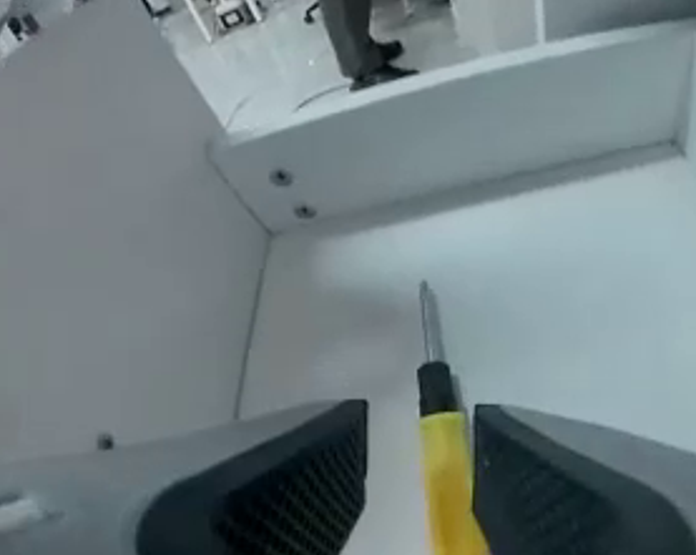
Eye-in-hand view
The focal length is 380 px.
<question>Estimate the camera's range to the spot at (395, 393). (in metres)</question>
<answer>The camera is 0.185 m from the spot at (395, 393).</answer>
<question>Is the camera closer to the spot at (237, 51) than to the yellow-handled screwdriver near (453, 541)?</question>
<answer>no</answer>
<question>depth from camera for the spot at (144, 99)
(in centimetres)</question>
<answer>About 18.0 cm from the camera.</answer>
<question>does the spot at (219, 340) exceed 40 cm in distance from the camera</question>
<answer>no</answer>
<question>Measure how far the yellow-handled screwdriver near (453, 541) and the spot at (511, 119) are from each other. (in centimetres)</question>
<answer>I get 20.3 cm.</answer>
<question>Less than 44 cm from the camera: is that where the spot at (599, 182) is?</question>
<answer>yes</answer>
